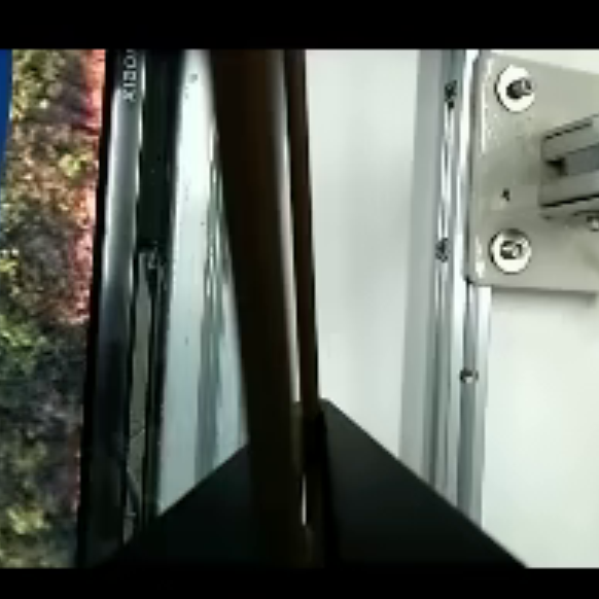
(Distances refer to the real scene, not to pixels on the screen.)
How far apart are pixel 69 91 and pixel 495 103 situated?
176 millimetres

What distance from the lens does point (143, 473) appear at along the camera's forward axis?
287 millimetres

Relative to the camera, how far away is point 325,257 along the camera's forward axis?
31.1cm

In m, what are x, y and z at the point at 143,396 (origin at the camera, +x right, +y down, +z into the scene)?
(-0.061, 0.038, 0.287)

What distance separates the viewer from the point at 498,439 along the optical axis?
13.36 inches

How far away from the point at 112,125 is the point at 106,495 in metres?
0.142

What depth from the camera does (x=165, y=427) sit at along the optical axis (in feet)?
0.949

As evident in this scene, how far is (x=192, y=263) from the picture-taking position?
0.293 metres

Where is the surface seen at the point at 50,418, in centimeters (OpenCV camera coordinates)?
(-9.3, 4.4, 27.5)

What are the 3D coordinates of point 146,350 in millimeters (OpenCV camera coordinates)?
(-59, 20, 287)

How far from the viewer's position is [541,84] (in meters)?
0.330

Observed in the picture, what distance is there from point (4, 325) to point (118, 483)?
0.241 feet

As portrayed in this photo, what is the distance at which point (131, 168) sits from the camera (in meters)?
0.286

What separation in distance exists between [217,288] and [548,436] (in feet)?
0.568

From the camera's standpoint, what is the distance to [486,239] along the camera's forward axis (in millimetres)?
318

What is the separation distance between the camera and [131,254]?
0.937 ft

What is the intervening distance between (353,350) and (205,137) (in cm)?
10.7

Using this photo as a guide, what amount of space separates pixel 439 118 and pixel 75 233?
0.163 metres
